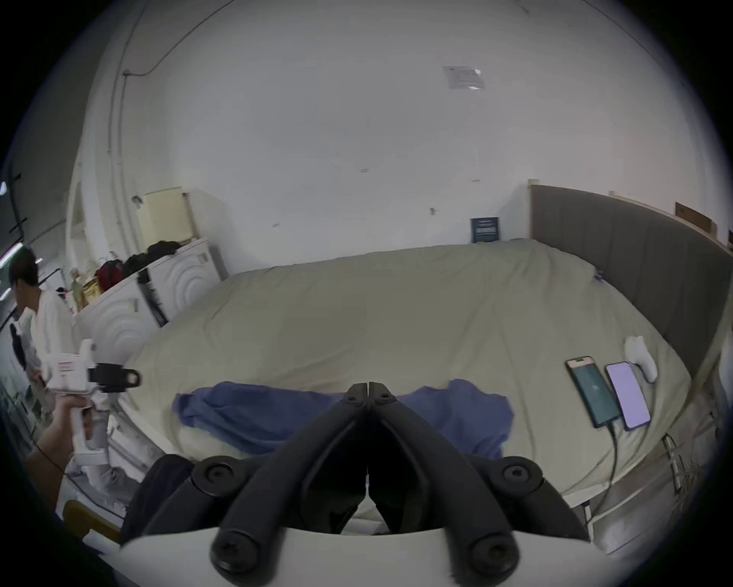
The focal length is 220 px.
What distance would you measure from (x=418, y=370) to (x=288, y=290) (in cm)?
70.4

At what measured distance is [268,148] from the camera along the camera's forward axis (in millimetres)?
1076

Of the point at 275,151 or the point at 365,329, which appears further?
the point at 275,151

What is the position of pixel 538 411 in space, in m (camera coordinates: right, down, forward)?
(0.292, 0.198, 0.255)

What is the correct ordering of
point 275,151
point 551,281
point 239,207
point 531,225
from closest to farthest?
point 551,281, point 531,225, point 275,151, point 239,207

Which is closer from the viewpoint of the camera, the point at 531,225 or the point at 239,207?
the point at 531,225

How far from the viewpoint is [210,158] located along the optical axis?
112.6 cm

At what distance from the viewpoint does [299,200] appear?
4.000 ft

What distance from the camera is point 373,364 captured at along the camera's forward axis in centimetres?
44.7

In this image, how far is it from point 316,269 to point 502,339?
91.7cm

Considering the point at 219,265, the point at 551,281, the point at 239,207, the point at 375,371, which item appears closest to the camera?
the point at 375,371

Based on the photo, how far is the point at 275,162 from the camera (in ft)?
3.67

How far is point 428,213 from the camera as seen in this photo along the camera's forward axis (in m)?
1.14

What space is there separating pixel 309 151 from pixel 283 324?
1.01 meters

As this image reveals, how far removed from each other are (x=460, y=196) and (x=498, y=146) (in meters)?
0.39

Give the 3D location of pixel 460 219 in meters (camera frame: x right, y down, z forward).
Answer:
(0.539, -0.426, 1.125)

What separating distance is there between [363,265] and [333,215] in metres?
0.43

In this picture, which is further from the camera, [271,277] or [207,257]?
[207,257]

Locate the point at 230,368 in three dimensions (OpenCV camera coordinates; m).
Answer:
(-0.376, 0.206, 0.500)

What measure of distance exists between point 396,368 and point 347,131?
47.61 inches

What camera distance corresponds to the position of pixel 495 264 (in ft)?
2.45

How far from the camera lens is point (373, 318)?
60.5 centimetres

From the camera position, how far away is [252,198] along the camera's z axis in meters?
1.25
